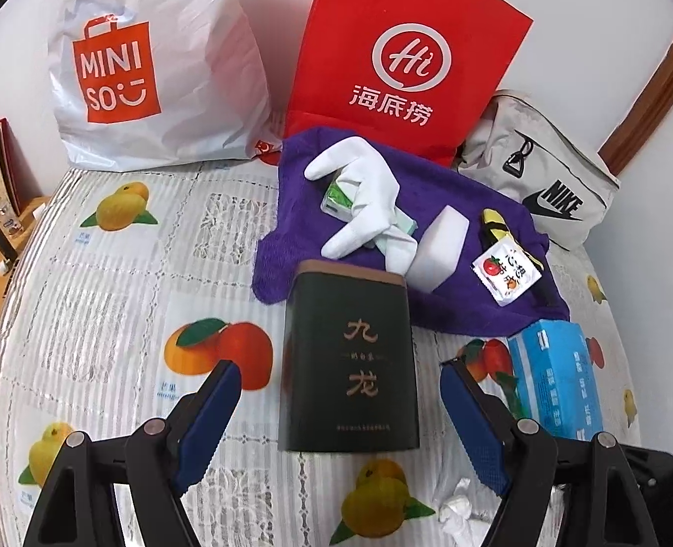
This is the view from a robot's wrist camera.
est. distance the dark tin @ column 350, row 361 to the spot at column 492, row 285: 225 millimeters.
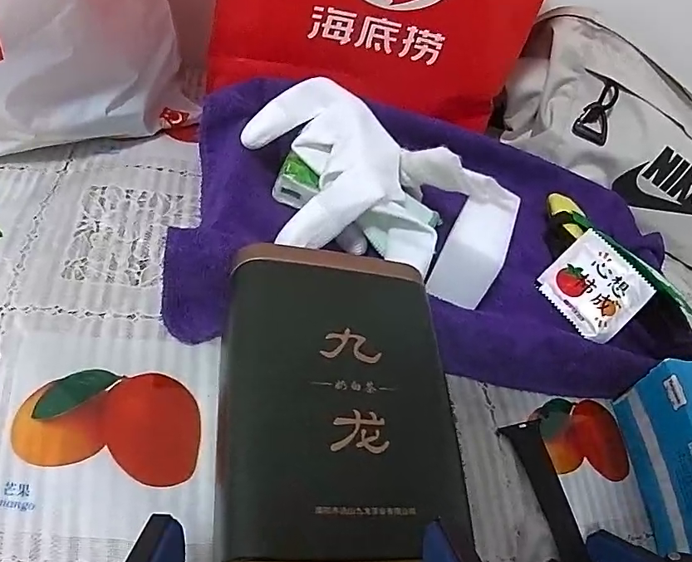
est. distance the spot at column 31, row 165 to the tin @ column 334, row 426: 274 millimeters.
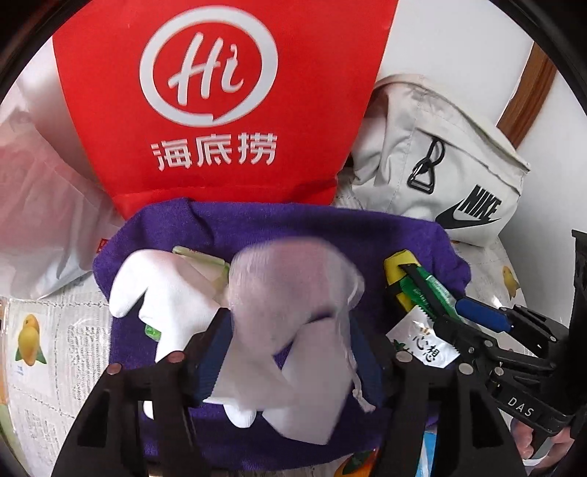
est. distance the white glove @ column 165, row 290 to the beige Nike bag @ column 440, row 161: 272 millimeters.
